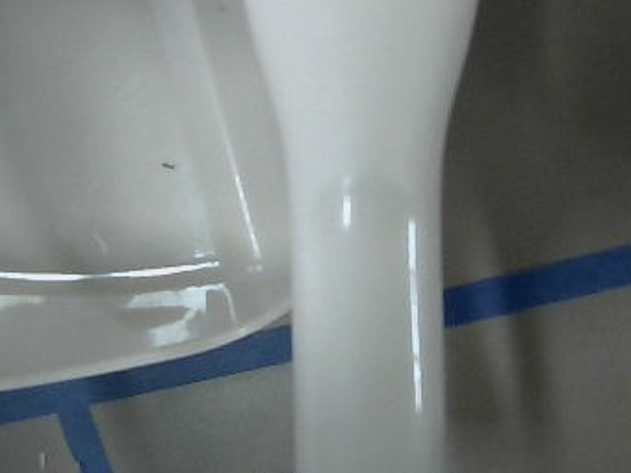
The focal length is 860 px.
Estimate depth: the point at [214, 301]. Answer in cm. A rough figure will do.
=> 21 cm
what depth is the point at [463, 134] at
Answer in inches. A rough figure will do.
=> 8 in
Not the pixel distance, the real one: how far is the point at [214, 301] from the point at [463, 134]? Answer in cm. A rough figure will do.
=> 7 cm
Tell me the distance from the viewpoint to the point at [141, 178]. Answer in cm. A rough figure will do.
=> 21 cm
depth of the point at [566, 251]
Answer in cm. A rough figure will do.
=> 20 cm
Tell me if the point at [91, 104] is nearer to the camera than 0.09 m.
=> no
